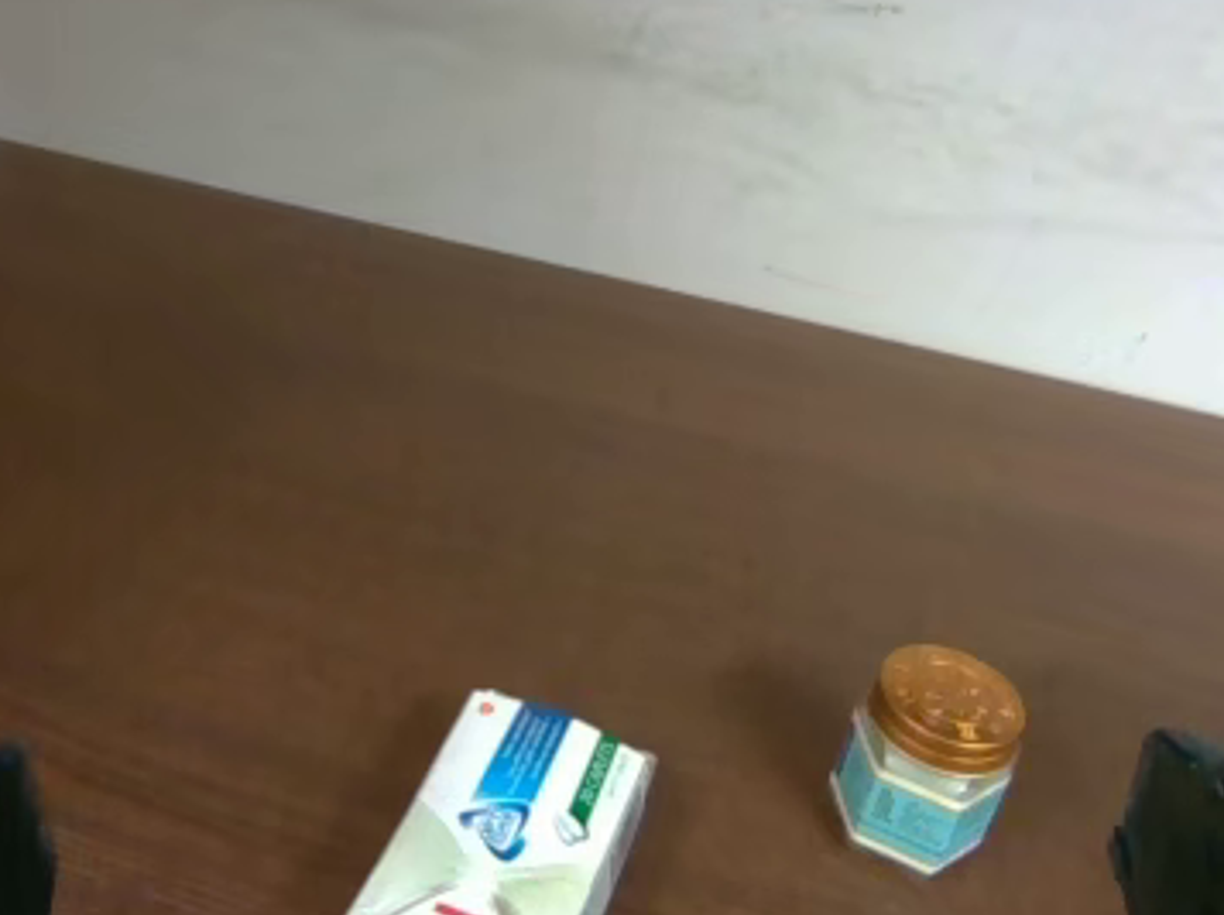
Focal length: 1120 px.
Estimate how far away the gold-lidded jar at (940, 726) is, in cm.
30.5
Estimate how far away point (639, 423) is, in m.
0.500
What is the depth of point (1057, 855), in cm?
31.9
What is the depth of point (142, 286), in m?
0.545
